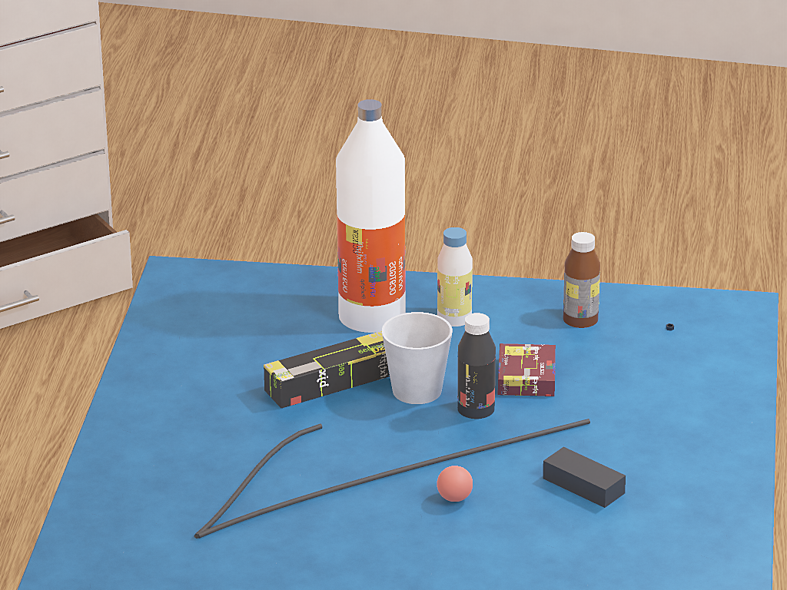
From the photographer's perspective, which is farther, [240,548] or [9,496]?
[9,496]

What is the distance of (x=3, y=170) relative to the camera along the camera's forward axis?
5.203 m

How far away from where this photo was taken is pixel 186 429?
11.613 feet

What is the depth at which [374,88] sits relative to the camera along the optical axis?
6.101 m

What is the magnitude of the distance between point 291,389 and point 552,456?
0.353 metres

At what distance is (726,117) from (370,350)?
8.222ft

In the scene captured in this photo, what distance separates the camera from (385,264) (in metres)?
3.683

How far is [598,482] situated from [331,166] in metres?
2.491

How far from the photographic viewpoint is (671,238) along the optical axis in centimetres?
554.4

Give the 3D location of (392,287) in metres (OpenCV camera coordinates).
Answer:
(-0.001, -0.009, 3.707)

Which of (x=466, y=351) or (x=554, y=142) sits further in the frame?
(x=554, y=142)

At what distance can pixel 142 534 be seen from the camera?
10.990 feet

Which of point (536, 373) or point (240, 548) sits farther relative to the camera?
point (536, 373)

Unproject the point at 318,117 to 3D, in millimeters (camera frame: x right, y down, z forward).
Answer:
(-157, -373, 5990)

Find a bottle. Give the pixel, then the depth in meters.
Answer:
(454, 277), 3.705 meters

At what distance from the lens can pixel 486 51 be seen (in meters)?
6.254

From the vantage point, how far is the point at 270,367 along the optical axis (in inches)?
141.16

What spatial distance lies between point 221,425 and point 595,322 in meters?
0.532
